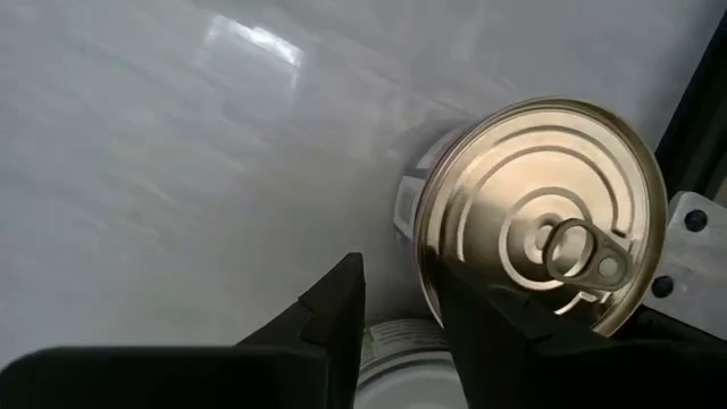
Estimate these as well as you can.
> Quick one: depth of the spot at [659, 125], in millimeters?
170
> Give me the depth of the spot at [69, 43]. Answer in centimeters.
12.3
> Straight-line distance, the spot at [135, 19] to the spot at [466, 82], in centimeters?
12.5
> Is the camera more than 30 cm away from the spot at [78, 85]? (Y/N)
N.
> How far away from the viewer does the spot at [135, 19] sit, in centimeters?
12.5
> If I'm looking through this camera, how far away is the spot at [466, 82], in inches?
5.9
